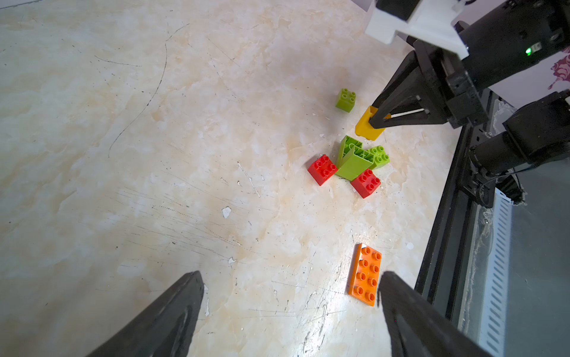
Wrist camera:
[INFO] jaw tip to the orange brick distance: 7.9in
